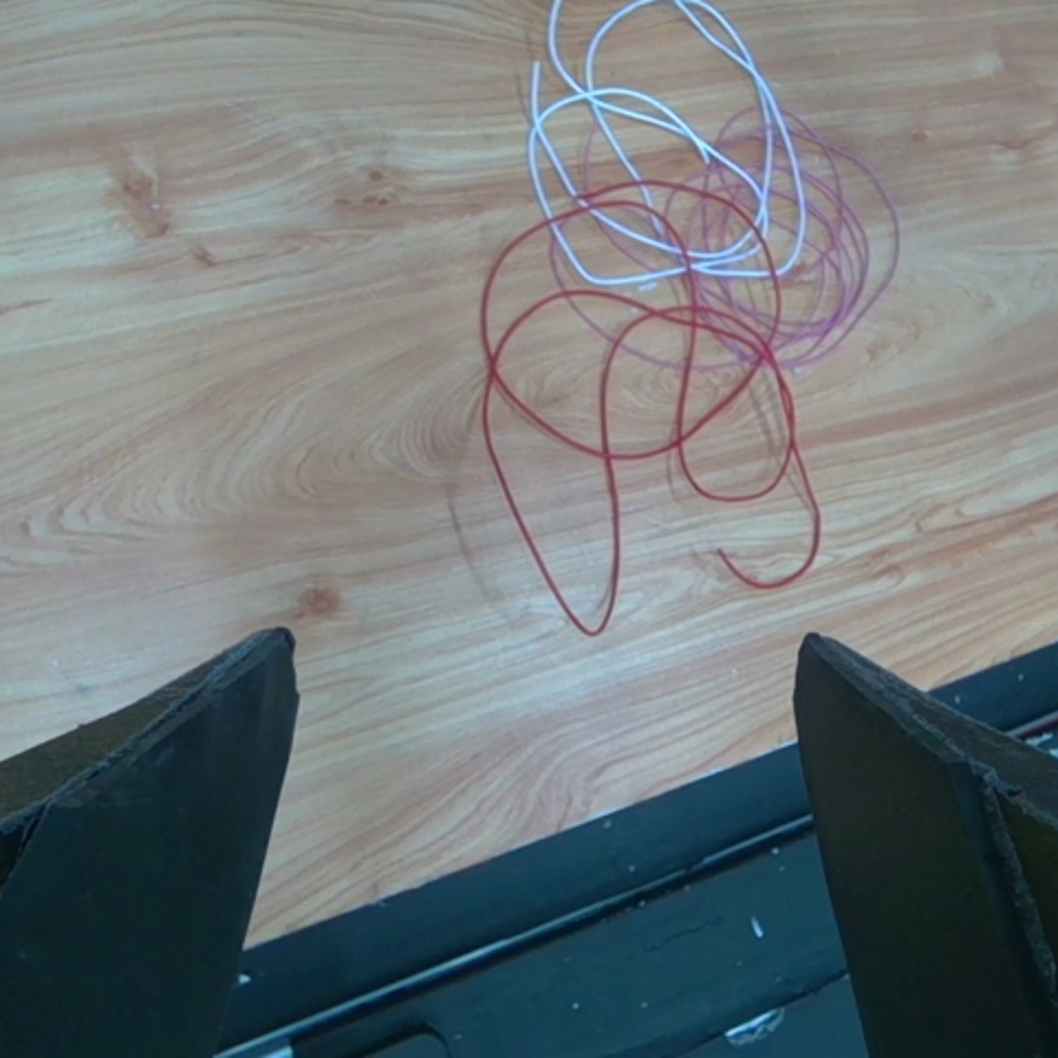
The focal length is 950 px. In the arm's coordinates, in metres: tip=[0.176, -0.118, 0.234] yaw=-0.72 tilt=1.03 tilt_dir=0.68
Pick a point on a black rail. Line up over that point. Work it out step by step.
Black rail: at (655, 845)
Where the gripper would land: (381, 658)
Gap right in the image ~ 0.118 m
Gap up in the image ~ -0.076 m
Image right, in the arm's axes = (cos(yaw), sin(yaw)) = (cos(-0.72), sin(-0.72)) = (0.752, -0.659)
Image up, in the arm's axes = (-sin(yaw), cos(yaw)) = (0.659, 0.752)
Move = gap right * image right + gap up * image up = 0.118 * (0.752, -0.659) + (-0.076) * (0.659, 0.752) = (0.039, -0.135) m
Goal = tip + move = (0.176, -0.118) + (0.039, -0.135) = (0.215, -0.253) m
Length of the move = sqrt(0.039**2 + (-0.135)**2) = 0.141 m
Lined up to begin with (within 0.02 m)? 0.141 >= 0.02, so no
